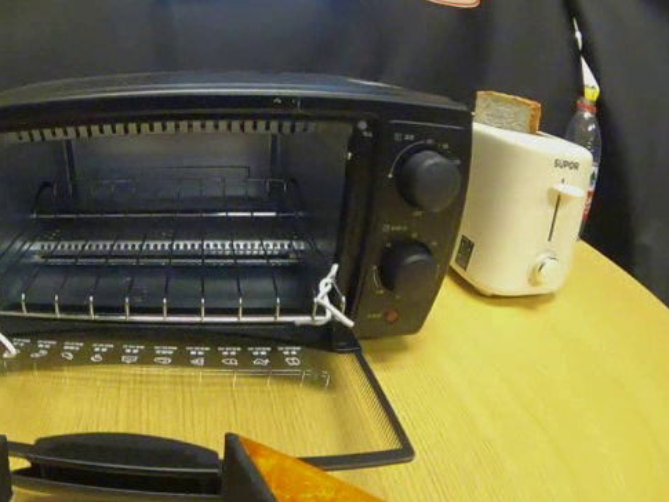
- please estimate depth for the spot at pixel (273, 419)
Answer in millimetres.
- About 239mm.
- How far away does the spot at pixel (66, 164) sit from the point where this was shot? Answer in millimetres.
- It's roughly 380mm from the lens.
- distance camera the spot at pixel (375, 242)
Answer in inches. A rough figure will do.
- Estimated at 11in.
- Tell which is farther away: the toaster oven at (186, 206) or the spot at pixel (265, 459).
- I think the toaster oven at (186, 206).
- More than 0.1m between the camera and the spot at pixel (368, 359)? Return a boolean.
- True
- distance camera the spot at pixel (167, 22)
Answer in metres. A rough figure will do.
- 0.56m or so.
